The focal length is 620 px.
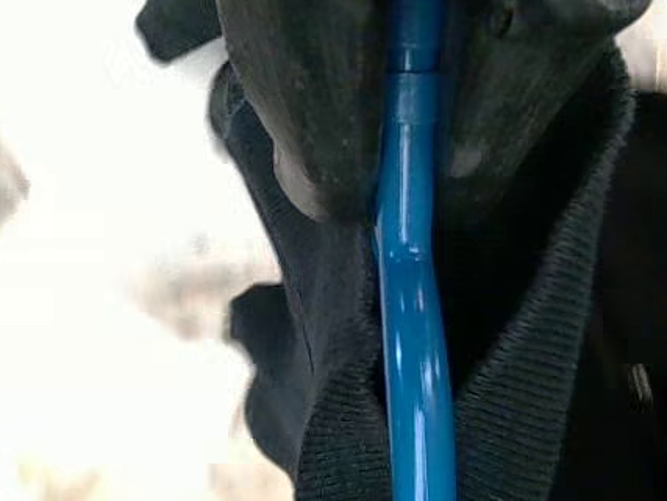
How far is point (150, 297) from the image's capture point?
75.1cm

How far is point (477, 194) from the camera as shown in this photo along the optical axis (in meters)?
0.075

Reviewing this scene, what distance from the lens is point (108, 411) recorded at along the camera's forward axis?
810 mm

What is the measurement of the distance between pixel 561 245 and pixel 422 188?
20mm

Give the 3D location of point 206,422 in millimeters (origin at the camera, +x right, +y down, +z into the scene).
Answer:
(-169, 230, 832)

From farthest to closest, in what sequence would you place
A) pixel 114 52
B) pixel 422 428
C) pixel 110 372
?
1. pixel 110 372
2. pixel 114 52
3. pixel 422 428

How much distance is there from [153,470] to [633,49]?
80.8 centimetres

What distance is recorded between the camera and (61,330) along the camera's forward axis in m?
0.757

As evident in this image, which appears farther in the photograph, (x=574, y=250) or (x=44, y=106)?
(x=44, y=106)

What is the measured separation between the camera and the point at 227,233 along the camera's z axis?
0.729 m

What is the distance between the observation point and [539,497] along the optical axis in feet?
0.261

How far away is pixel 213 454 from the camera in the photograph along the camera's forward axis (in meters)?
0.854

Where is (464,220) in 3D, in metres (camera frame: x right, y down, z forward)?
(0.017, -0.004, 0.080)

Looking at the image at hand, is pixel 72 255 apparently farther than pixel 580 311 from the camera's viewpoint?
Yes

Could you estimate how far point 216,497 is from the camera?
88.3 centimetres

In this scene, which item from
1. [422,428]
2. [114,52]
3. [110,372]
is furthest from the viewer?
[110,372]

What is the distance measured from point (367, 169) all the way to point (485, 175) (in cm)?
1.4

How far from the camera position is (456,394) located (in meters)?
0.081

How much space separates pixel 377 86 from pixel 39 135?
2.235 ft

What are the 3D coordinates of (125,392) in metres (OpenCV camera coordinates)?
(-0.267, 0.183, 0.802)

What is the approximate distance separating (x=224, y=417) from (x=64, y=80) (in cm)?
45.6

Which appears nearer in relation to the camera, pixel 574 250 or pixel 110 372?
pixel 574 250

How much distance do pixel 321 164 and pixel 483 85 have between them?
2.0cm
